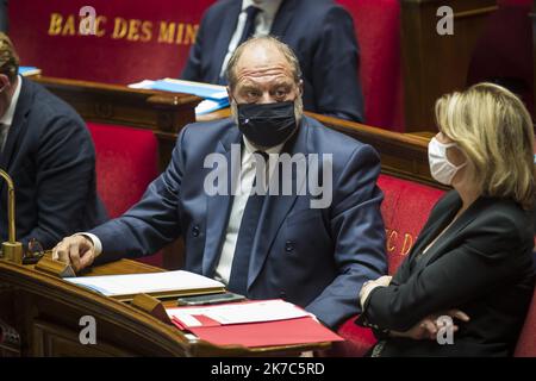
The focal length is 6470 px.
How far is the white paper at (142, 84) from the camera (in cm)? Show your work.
Edges: (128, 84), (153, 85)
Real span ≈ 5.4 cm
Apparent span = √((153 - 128)² + (85 - 84)²) = 25 px
Distance from the camera = focal length × real span / apparent span = 6470 × 5.4 / 25 = 1397.5 cm
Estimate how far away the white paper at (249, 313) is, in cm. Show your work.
Edges: (170, 318), (300, 308)
Real span ≈ 25.7 cm
Apparent span = √((300 - 170)² + (318 - 308)²) = 130 px
Distance from the camera = focal length × real span / apparent span = 6470 × 25.7 / 130 = 1279.1 cm
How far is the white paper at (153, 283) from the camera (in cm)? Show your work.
Edges: (63, 278), (224, 286)
Real span ≈ 32.0 cm
Apparent span = √((224 - 63)² + (286 - 278)²) = 161 px
Distance from the camera = focal length × real span / apparent span = 6470 × 32.0 / 161 = 1286.0 cm
